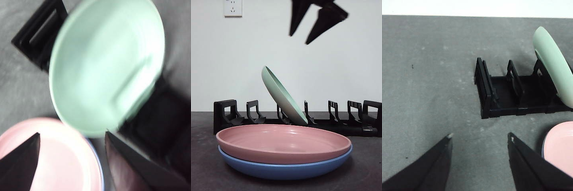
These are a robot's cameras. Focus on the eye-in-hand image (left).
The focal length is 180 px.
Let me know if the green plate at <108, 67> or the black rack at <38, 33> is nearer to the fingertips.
The green plate.
